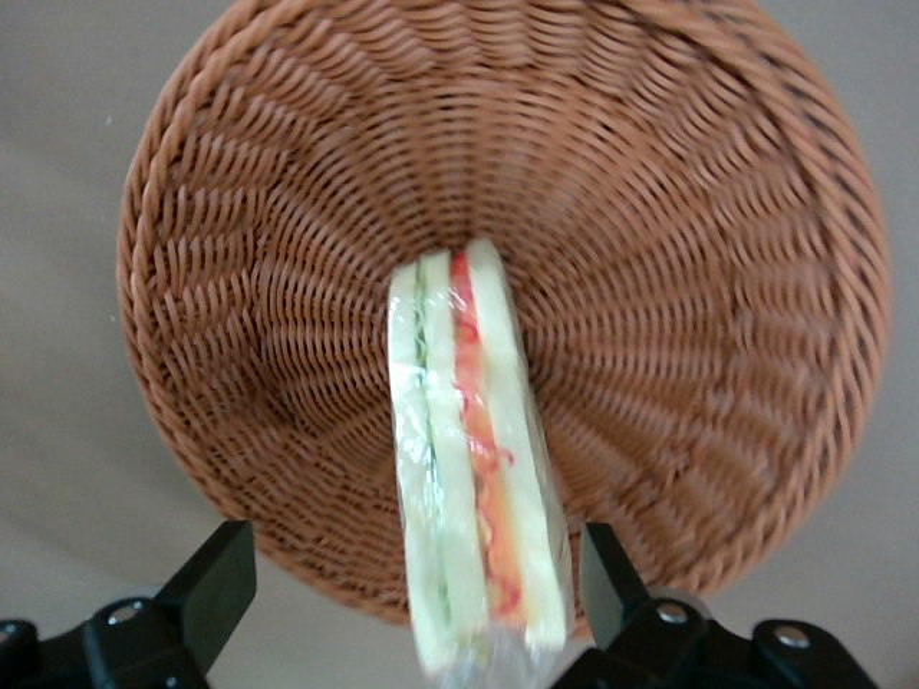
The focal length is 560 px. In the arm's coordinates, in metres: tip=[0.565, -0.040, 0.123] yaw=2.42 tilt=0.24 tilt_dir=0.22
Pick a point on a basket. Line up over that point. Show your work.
Basket: pixel (652, 157)
Going straight down, the gripper lands at: (438, 478)
Offset right in the picture ≈ 0.073 m
Offset up in the picture ≈ 0.102 m
Picture right, in the arm's axes = (cos(yaw), sin(yaw)) = (cos(2.42), sin(2.42)) = (-0.751, 0.661)
Picture up, in the arm's axes = (-sin(yaw), cos(yaw)) = (-0.661, -0.751)
Move = offset right * picture right + offset up * picture up = 0.073 * (-0.751, 0.661) + 0.102 * (-0.661, -0.751) = (-0.122, -0.028) m
Goal = tip + move = (0.565, -0.040) + (-0.122, -0.028) = (0.443, -0.068) m
Length of the move = sqrt((-0.122)^2 + (-0.028)^2) = 0.125 m
Lined up before moving (within 0.02 m)? 0.125 >= 0.02, so no
